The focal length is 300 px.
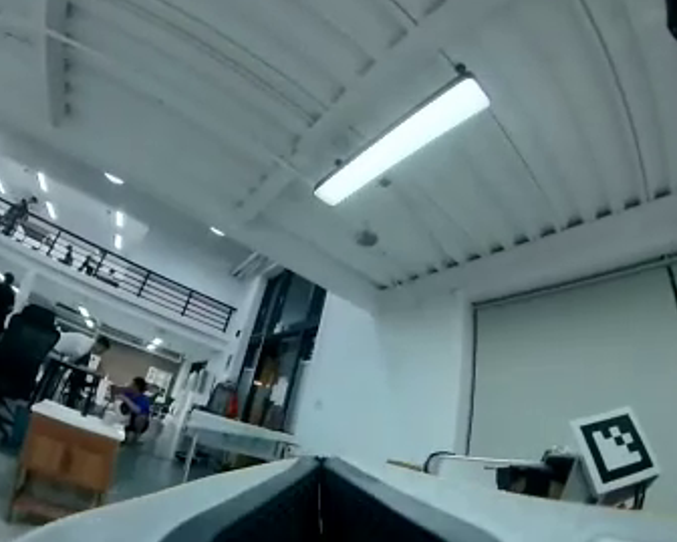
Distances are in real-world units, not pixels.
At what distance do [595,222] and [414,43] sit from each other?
6.327ft

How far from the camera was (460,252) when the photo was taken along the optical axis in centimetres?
280.5

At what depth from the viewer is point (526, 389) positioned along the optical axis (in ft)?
7.173

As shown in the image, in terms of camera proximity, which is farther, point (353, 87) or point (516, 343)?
point (516, 343)

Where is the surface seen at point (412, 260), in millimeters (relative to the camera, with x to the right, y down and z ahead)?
(745, -109, 3064)

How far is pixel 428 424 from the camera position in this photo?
8.113 feet

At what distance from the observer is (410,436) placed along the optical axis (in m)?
2.539

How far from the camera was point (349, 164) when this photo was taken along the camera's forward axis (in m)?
1.740

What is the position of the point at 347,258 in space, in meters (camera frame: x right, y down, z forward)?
(0.098, -0.133, 3.277)

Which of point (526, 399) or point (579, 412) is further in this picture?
point (526, 399)

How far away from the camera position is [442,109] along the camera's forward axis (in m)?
1.341

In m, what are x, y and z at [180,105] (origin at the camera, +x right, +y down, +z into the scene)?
(-1.065, -1.171, 1.846)

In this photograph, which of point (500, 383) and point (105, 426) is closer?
point (105, 426)

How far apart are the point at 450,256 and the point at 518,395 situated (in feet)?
4.593

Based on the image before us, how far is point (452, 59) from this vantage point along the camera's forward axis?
140.0 centimetres

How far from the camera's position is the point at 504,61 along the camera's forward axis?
1.332 meters

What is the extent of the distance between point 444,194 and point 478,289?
1.018 metres

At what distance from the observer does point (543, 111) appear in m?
1.498

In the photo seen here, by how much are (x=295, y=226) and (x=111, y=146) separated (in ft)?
5.966

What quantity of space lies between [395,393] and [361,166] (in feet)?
7.369

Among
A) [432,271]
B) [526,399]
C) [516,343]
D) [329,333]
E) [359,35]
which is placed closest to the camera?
[359,35]

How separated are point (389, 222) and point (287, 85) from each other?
4.553 ft

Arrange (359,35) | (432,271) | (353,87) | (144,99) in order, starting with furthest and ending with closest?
(432,271) > (144,99) > (353,87) > (359,35)
